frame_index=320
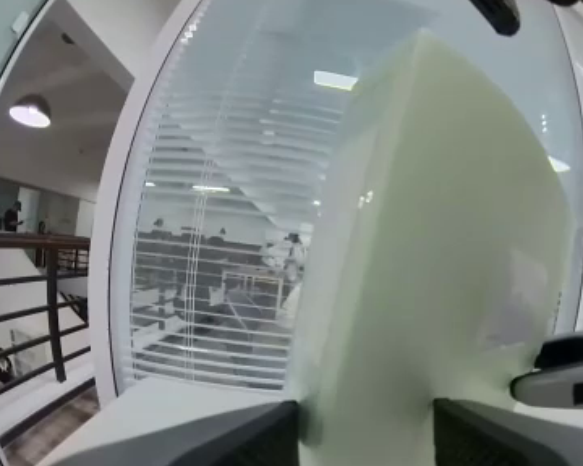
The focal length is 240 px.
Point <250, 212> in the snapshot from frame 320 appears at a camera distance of forty-four centimetres.
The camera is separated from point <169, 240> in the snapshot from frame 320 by forty-four centimetres.
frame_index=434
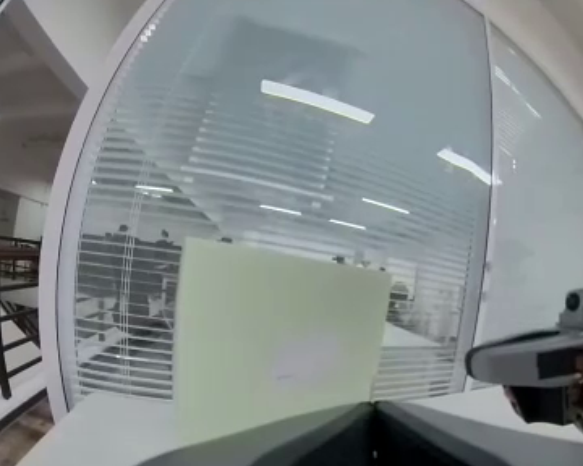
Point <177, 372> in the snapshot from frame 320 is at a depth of forty-one centimetres.
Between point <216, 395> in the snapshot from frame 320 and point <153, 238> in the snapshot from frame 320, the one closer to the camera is point <216, 395> in the snapshot from frame 320.
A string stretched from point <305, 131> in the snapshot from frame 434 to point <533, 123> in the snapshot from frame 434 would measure ninety-nine centimetres.
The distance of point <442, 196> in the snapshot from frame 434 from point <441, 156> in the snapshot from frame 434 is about twelve centimetres.
